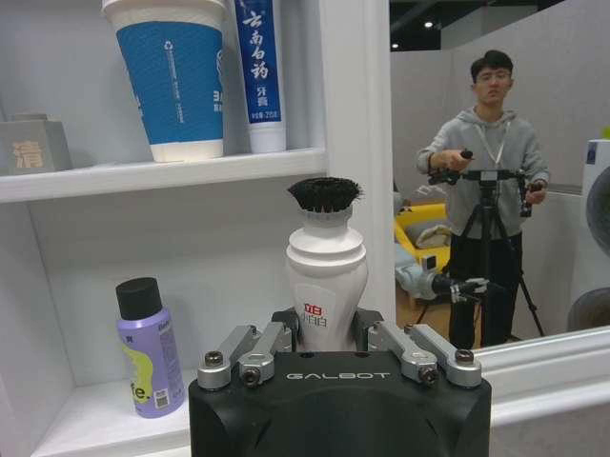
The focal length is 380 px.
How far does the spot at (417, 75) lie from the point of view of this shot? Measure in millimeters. It's 3339 millimeters away.
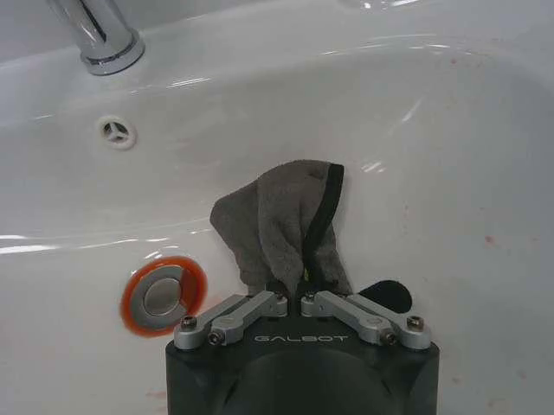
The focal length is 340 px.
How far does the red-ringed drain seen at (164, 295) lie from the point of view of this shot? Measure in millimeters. It's 270 millimeters away.
